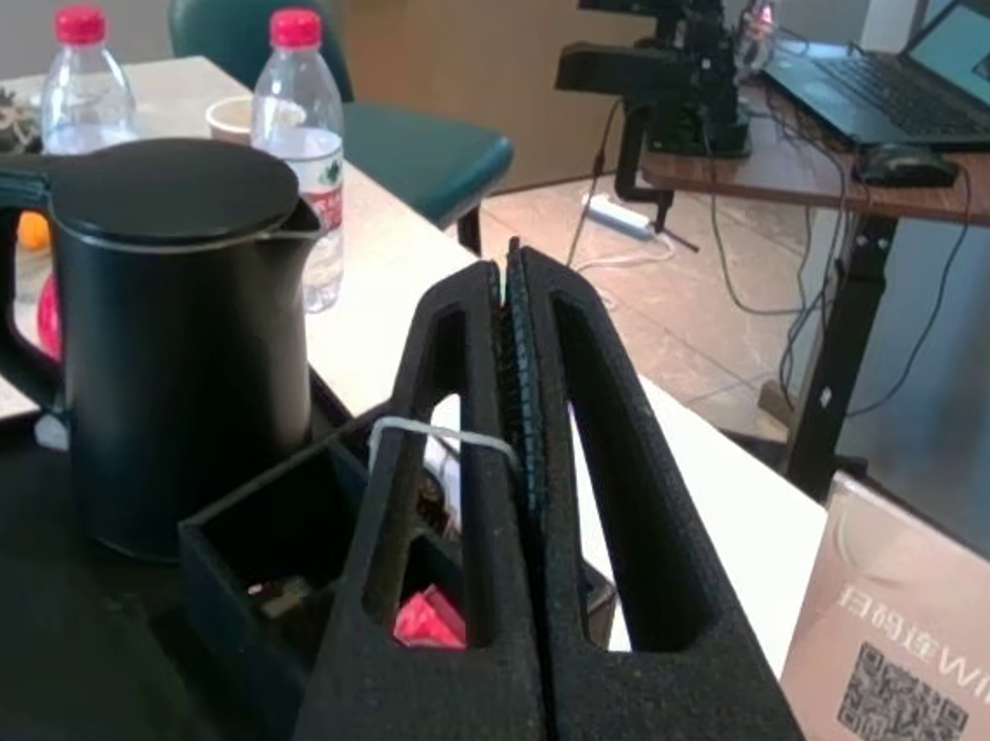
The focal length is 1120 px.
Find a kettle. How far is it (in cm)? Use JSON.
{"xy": [174, 387], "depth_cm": 53.6}
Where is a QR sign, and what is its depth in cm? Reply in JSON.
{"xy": [900, 717], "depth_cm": 41.1}
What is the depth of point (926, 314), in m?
1.649
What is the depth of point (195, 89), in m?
1.217
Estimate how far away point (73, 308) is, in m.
0.536
